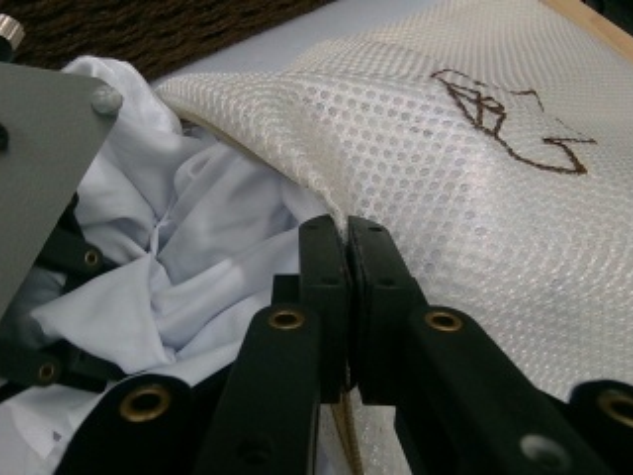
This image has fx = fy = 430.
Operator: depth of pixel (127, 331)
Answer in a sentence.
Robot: From the lens, pixel (127, 331) is about 5.1 in away.
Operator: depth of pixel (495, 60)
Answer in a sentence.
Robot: From the lens, pixel (495, 60) is about 10.6 in away.
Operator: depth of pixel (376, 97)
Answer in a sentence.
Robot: From the lens, pixel (376, 97) is about 6.1 in away.
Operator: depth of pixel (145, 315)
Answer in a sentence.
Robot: From the lens, pixel (145, 315) is about 5.3 in away.
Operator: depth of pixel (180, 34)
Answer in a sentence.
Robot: From the lens, pixel (180, 34) is about 9.4 in away.
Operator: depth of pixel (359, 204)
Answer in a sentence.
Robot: From the lens, pixel (359, 204) is about 5.8 in away.
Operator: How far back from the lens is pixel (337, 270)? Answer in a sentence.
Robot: Looking through the camera, pixel (337, 270) is about 3.4 in away.
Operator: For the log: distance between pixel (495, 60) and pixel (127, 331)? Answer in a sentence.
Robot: Between pixel (495, 60) and pixel (127, 331), the distance is 10.2 in.
